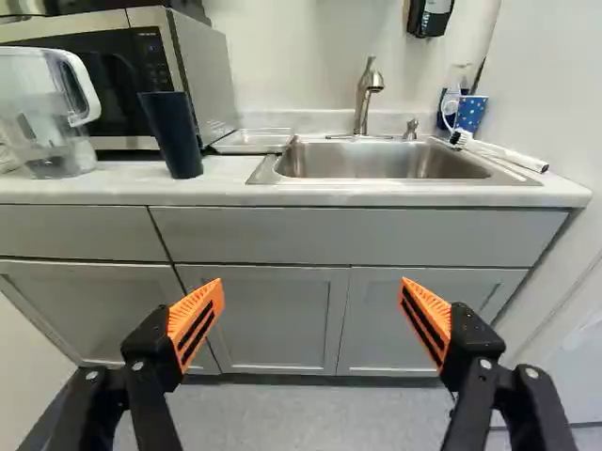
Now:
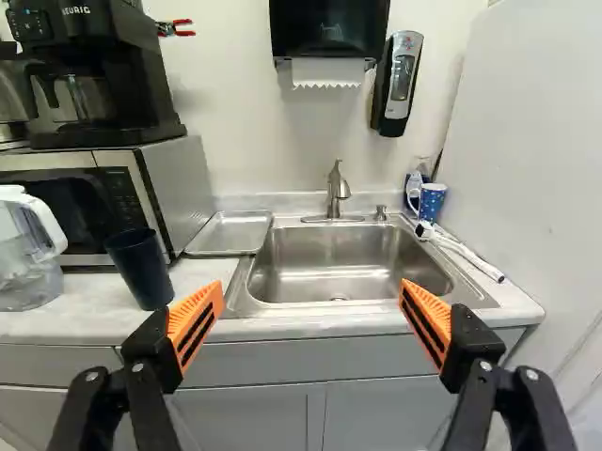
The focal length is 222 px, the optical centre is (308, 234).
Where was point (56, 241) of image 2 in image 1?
[91, 104]
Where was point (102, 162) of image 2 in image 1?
[134, 21]
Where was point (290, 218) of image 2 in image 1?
[314, 137]
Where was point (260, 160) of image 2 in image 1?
[285, 71]
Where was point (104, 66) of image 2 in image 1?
out of view
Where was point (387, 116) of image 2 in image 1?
[427, 10]
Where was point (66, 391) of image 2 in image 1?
[100, 261]
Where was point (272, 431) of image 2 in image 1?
[292, 322]
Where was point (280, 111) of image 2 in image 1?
[309, 11]
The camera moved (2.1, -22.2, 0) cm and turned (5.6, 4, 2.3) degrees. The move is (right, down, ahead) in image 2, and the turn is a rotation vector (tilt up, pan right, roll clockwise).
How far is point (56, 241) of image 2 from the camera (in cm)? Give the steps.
Same point in image 1: (91, 104)
Lens distortion: too large to triangulate
Depth ≈ 43.0 cm
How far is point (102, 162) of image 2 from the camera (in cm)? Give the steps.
Same point in image 1: (134, 21)
Lens distortion: too large to triangulate
Depth ≈ 43.5 cm
